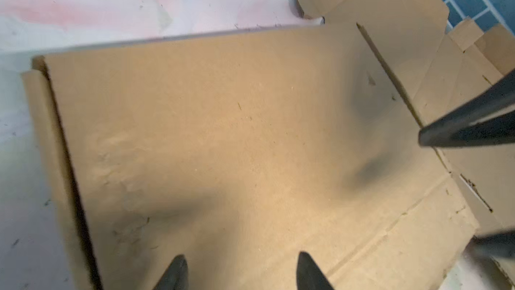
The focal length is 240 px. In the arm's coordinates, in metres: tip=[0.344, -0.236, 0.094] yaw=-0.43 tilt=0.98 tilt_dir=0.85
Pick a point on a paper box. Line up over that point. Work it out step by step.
Paper box: at (240, 129)
Where the gripper would land: (212, 262)
Error right in the picture ~ 0.016 m
Error up in the picture ~ 0.069 m
Picture right, in the arm's axes = (cos(yaw), sin(yaw)) = (cos(-0.43), sin(-0.43)) = (0.909, -0.417)
Picture up, in the arm's axes = (-sin(yaw), cos(yaw)) = (0.417, 0.909)
Move = error right * picture right + error up * picture up = 0.016 * (0.909, -0.417) + 0.069 * (0.417, 0.909) = (0.043, 0.056) m
Target = tip + move = (0.344, -0.236) + (0.043, 0.056) = (0.387, -0.180) m
Distance to move = sqrt(0.043**2 + 0.056**2) = 0.071 m
Lined up to begin with (within 0.02 m)? 0.071 >= 0.02, so no
